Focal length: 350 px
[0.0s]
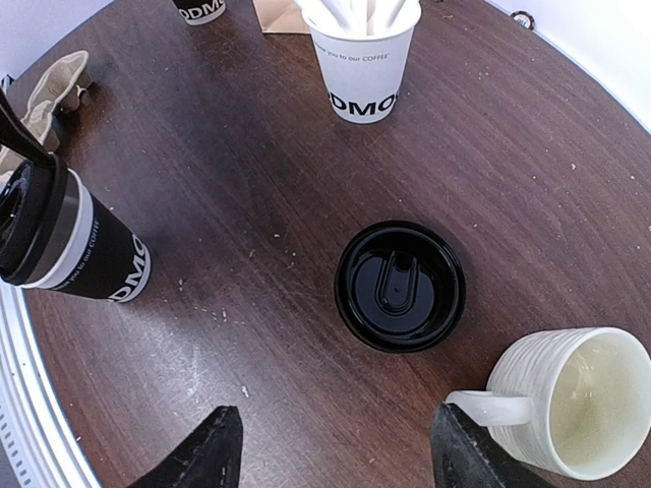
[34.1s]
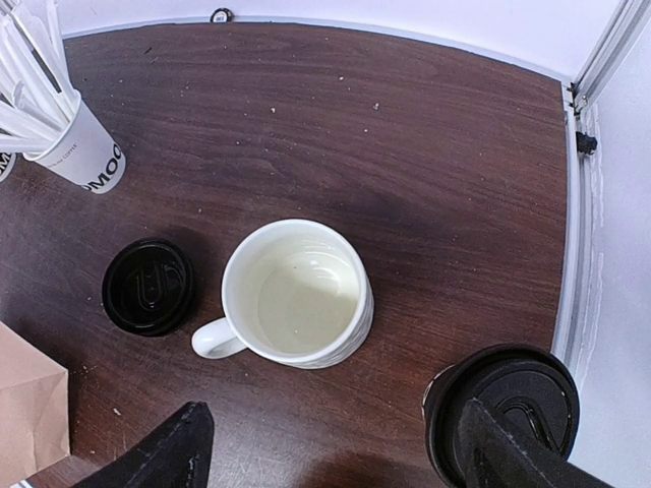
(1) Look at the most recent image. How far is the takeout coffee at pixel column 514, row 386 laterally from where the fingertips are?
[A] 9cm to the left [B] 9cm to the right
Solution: B
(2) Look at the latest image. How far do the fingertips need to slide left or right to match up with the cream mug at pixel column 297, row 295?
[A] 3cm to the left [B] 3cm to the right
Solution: A
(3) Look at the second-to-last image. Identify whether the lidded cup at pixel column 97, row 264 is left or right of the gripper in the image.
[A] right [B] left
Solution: B
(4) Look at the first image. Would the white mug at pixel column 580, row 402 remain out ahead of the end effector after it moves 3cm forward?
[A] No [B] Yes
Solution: B
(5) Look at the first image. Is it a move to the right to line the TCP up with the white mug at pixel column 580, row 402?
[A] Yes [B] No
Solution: A
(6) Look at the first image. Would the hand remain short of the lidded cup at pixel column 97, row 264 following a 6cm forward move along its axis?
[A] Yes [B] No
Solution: A
